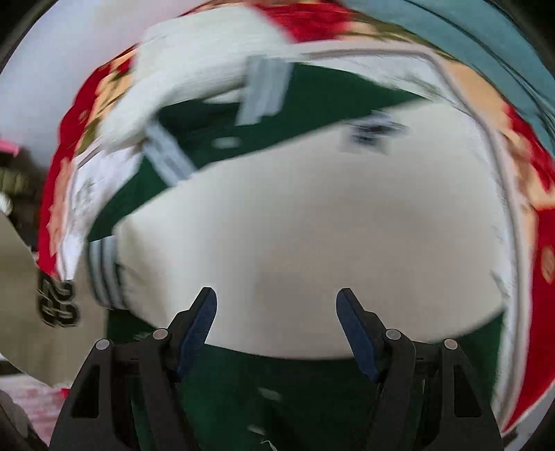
(1) The point at (178, 348) — depth (mm)? Just the number.
Solution: 66
(2) What is the depth value of the point at (399, 340) (mm)? Just the number.
Solution: 65
(3) Estimate how far from the lens the point at (129, 351) is. Use mm. Just the number.
Solution: 63
(4) How far does the camera sit from the point at (115, 351) (mm)? Just the number.
Solution: 61
(5) the depth at the point at (124, 360) (mm)? Just the number.
Solution: 58
(6) Camera distance of the point at (385, 351) (mm)? Just the number.
Solution: 65
(7) What's the camera depth reading for the point at (155, 376) (mm)? Just the number.
Solution: 50
